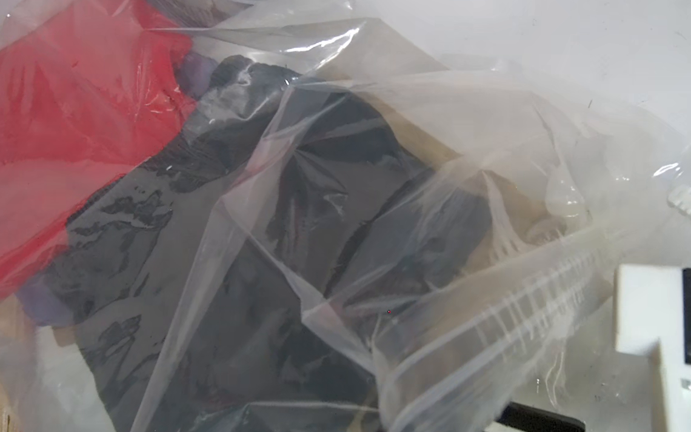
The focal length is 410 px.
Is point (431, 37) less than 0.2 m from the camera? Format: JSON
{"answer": false}
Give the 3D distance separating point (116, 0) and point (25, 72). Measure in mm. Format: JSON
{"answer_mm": 95}
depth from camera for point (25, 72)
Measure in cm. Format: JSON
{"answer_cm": 38.5}
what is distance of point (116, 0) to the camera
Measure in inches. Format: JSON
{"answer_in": 15.4}
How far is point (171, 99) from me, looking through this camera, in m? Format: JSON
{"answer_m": 0.347}
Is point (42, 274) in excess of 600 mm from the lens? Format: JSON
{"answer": false}
